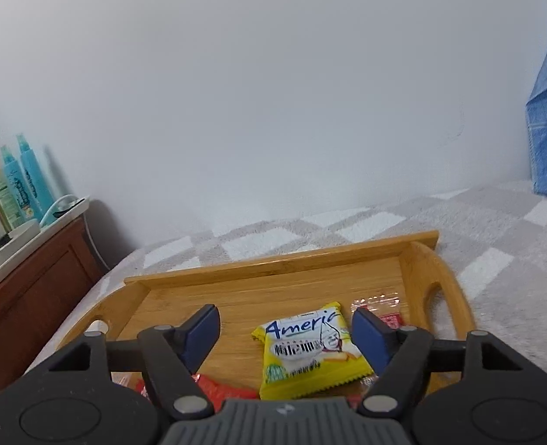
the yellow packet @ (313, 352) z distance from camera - 8 inches
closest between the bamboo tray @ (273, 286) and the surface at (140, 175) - the bamboo tray @ (273, 286)
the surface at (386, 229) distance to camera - 15 inches
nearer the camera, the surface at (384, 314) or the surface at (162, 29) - the surface at (384, 314)
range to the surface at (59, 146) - 23 inches
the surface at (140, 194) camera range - 23 inches
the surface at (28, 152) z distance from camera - 21 inches
